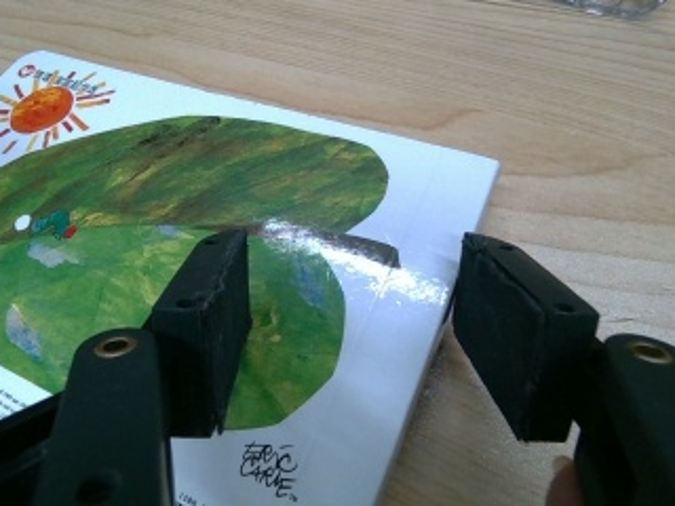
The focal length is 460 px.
What's the distance to the book at 163,190 from the camera position, in m? Round it.
0.12
How far are the book at 163,190 and the surface at 26,30 from each other, in m? Round it.
0.15
Taking depth into account, what's the distance between the surface at 408,485 and the surface at 300,399, in m? Round it.
0.04
Say whether the surface at 517,68 is located less than 0.1m from the camera that shot this. Yes or no?
no
Estimate the distance between the camera and the surface at 444,270. (in m) Round it.
0.10
farther from camera: the surface at 26,30 or the surface at 439,308?
surface at 26,30
